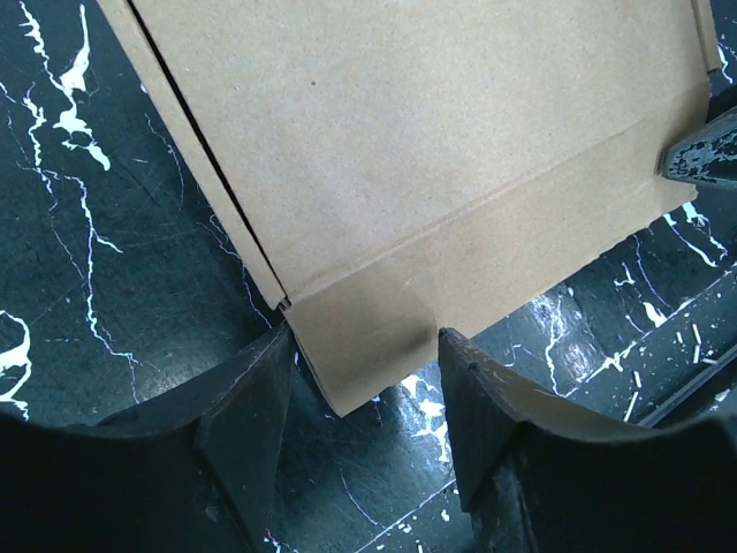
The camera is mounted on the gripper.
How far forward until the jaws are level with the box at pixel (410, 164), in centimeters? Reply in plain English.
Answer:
The box at pixel (410, 164) lies ahead of the gripper tips, along the gripper axis, by 3.6 cm.
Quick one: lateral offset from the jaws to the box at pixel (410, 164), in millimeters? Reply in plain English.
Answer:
Laterally, the box at pixel (410, 164) lies away from the gripper tips by 14 mm to the right.
